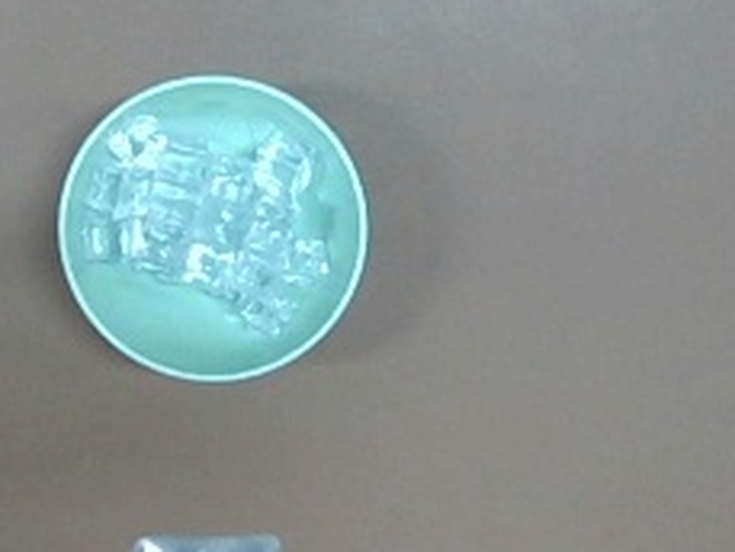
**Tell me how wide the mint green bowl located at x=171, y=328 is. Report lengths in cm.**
Looks like 13.6 centimetres.

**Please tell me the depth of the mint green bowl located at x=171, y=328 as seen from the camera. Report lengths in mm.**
572 millimetres from the camera.

